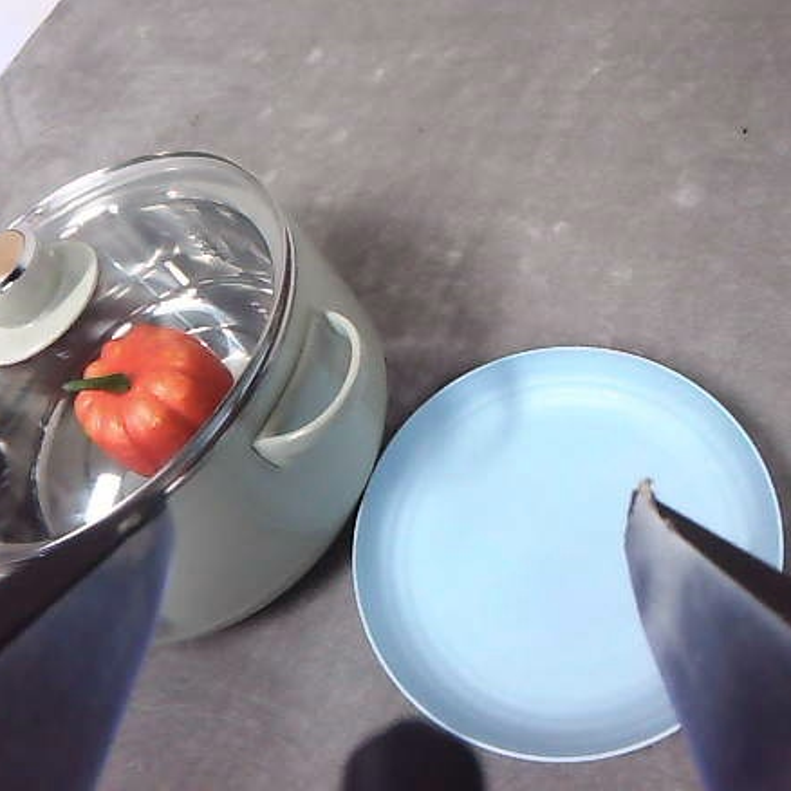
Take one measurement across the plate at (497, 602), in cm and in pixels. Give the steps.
Physical span ≈ 19.8 cm
Edge pixels: (442, 726), (671, 371)
Apparent span = √((671 - 442)² + (726 - 371)²) = 422 px
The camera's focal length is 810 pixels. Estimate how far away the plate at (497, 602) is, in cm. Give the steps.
Depth = focal length × physical span / apparent span = 810 × 19.8 / 422 = 38.0 cm
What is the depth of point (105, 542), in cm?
10.6
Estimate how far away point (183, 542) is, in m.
0.357
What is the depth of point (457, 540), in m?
0.420
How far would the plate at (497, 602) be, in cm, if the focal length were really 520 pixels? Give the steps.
Depth = focal length × physical span / apparent span = 520 × 19.8 / 422 = 24.4 cm
